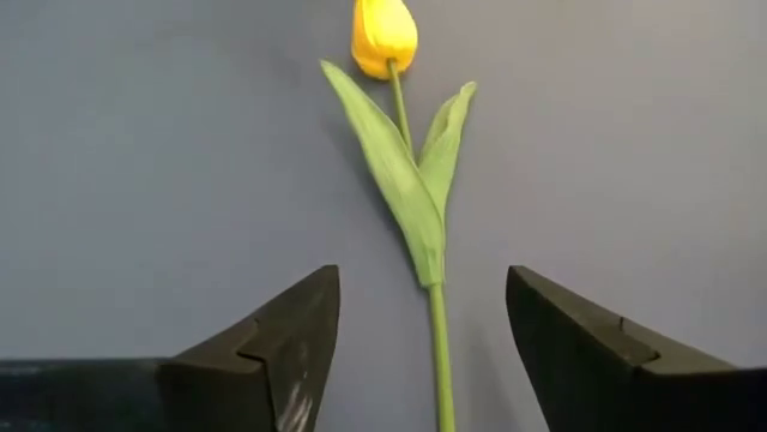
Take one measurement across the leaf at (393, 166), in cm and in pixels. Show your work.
Actual size ~ 1.7 cm
Edges: (372, 176), (411, 158)
Apparent size = sqrt((411 - 372)**2 + (176 - 158)**2) = 43 px
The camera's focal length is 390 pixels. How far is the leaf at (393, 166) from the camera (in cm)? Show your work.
Depth = focal length * actual size / apparent size = 390 * 1.7 / 43 = 15.4 cm
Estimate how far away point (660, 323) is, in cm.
13.5
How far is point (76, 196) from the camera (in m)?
0.179
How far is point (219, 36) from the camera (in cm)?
24.8
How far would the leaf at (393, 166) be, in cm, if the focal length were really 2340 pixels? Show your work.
Depth = focal length * actual size / apparent size = 2340 * 1.7 / 43 = 92.5 cm
